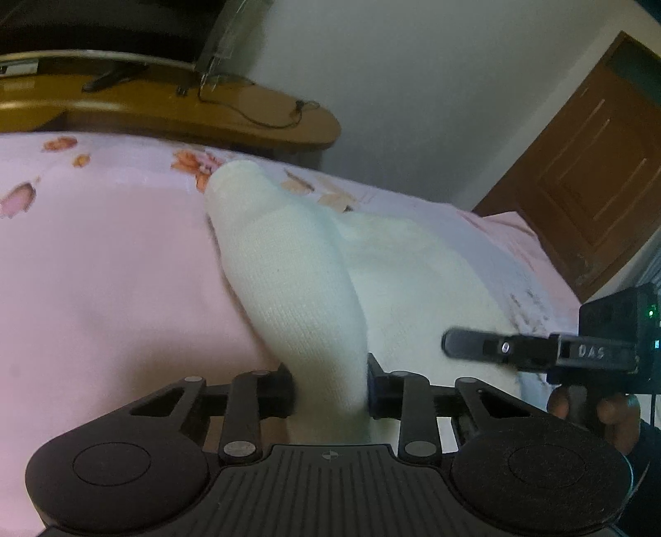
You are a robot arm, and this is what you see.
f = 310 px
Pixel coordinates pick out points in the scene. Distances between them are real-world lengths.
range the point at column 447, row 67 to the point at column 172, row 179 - 117 cm
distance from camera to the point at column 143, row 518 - 3 cm
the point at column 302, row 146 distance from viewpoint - 63 cm
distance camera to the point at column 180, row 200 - 21 cm
